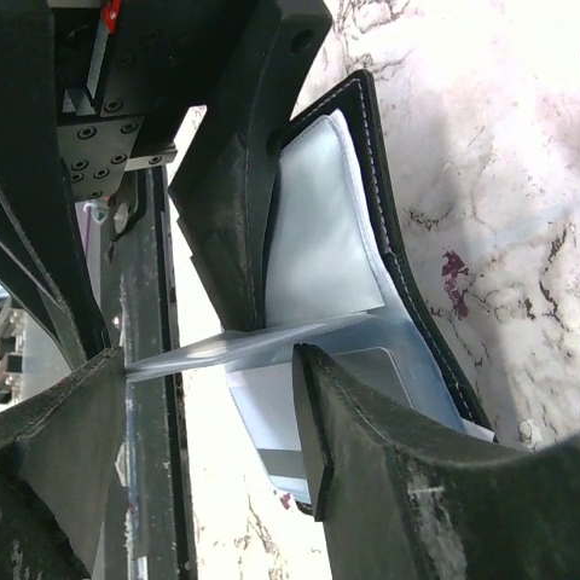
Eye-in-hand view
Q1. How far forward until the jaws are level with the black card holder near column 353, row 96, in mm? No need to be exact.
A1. 52 millimetres.

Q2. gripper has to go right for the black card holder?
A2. Yes.

